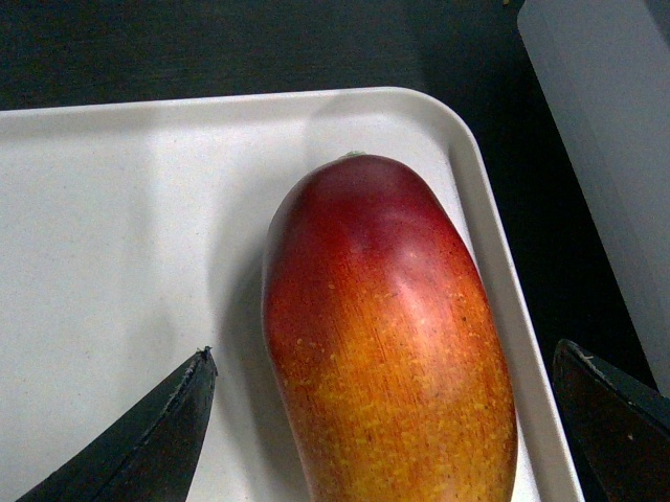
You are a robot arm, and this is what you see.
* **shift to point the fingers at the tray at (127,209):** 9.0 centimetres to the left; 0.7 centimetres up
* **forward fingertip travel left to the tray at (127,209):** 7.0 centimetres
